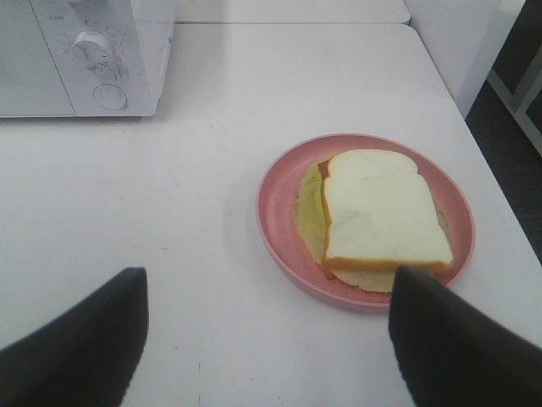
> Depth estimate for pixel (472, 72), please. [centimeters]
Maybe 55.4 centimeters.
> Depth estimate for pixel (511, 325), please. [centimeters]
Maybe 37.2 centimeters.
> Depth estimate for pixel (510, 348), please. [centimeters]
Maybe 7.8 centimeters.
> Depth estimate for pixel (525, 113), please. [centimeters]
Maybe 169.7 centimeters.
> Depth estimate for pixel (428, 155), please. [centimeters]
Maybe 50.9 centimeters.
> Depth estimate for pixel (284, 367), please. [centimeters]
Maybe 34.0 centimeters.
